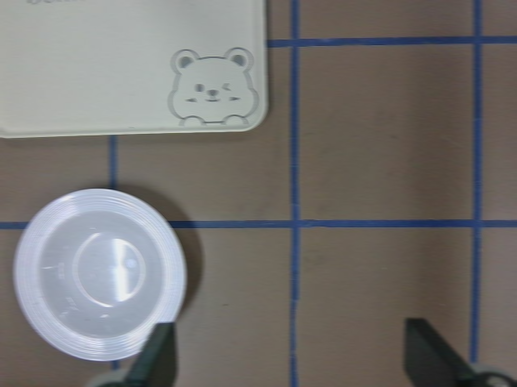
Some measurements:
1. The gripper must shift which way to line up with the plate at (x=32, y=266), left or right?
left
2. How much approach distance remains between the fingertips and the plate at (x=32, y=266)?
31.6 centimetres
